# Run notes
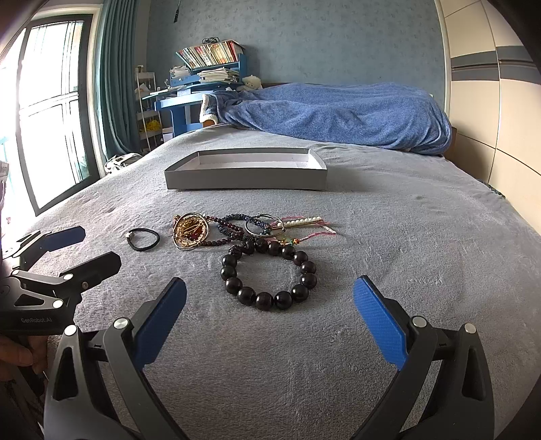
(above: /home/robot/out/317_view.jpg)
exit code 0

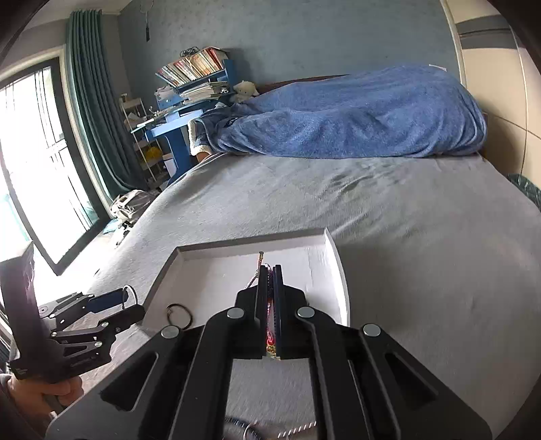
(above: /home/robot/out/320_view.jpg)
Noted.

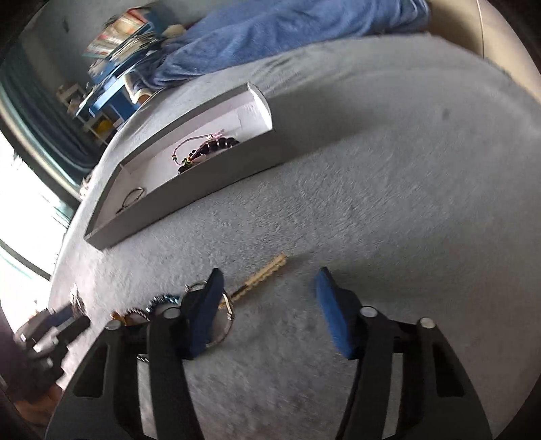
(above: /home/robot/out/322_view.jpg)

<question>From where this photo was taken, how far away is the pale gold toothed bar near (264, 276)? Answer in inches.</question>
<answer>5.3in</answer>
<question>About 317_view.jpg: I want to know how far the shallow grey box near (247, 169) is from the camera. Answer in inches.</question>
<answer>13.0in</answer>
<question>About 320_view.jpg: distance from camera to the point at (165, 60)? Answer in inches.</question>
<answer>52.6in</answer>
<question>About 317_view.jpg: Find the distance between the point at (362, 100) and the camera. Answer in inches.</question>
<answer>35.9in</answer>
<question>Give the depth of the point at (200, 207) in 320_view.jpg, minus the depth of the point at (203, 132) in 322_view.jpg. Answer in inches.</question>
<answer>11.4in</answer>
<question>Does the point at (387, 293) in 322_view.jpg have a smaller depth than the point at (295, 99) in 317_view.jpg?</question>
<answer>yes</answer>
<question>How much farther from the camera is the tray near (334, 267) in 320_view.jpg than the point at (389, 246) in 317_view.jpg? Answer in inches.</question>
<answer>2.9in</answer>
